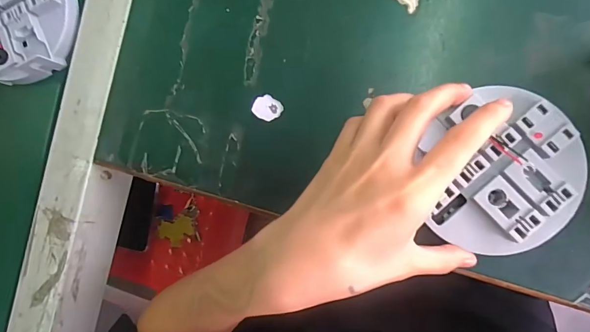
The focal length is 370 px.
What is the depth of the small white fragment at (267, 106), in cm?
26.8
